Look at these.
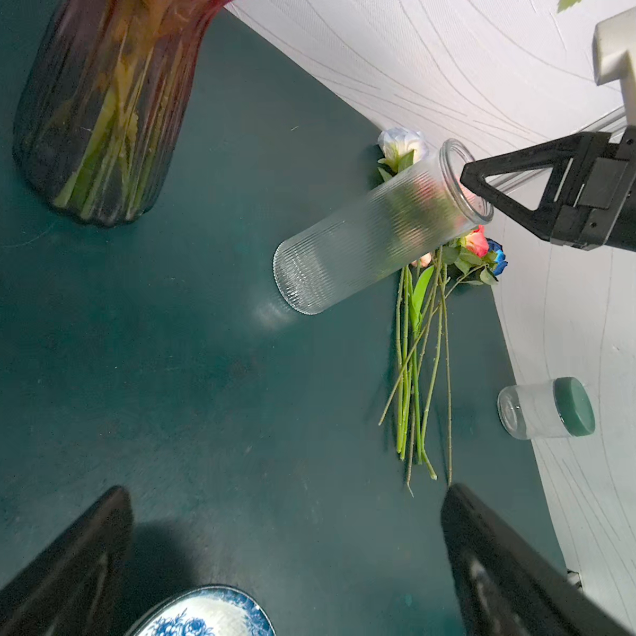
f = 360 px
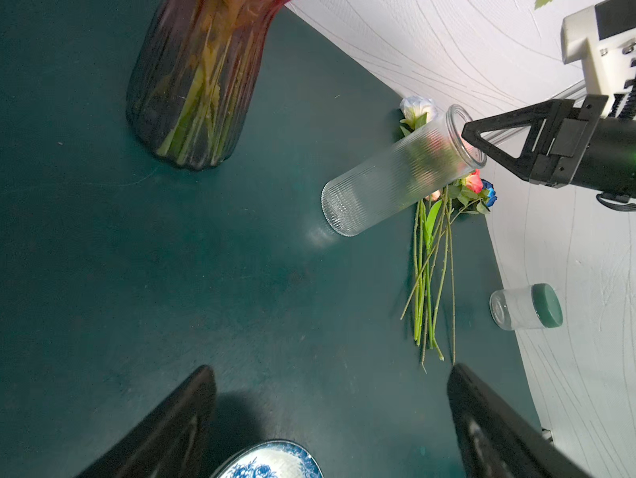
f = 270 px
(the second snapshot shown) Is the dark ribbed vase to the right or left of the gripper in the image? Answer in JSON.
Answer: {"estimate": "left"}
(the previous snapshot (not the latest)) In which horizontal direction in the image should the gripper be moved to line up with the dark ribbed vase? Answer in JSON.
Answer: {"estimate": "left"}
